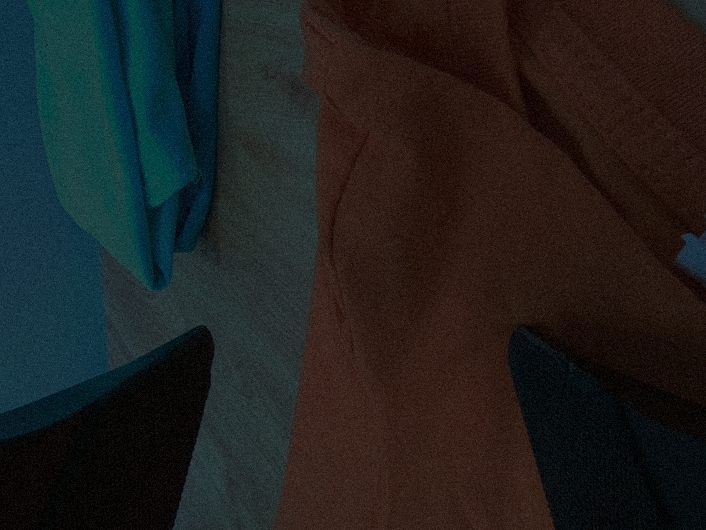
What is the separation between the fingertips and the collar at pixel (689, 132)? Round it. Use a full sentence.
The Euclidean distance from the gripper fingertips to the collar at pixel (689, 132) is 0.10 m.

